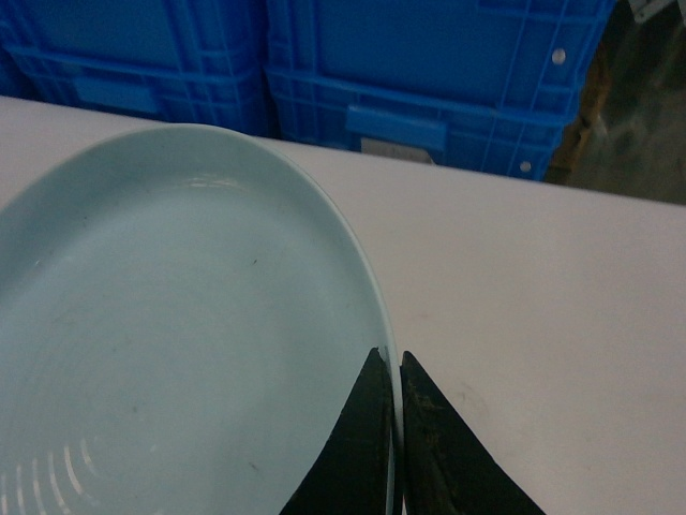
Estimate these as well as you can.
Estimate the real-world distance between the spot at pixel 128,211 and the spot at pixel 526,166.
Approximately 40 cm.
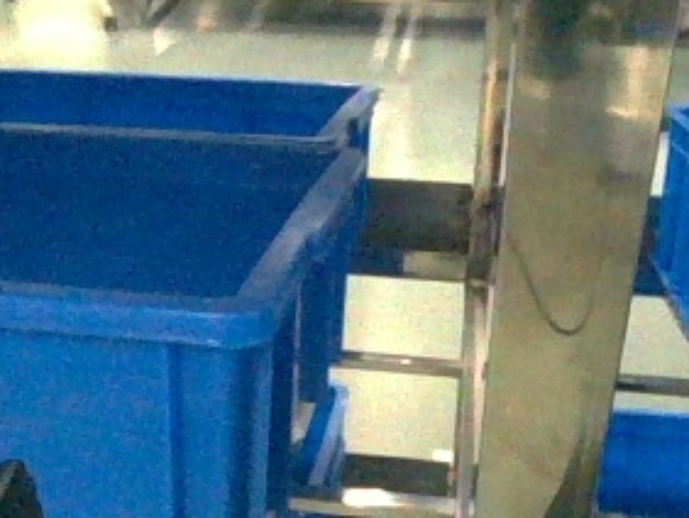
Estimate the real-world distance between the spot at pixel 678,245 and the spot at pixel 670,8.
Approximately 71 cm.
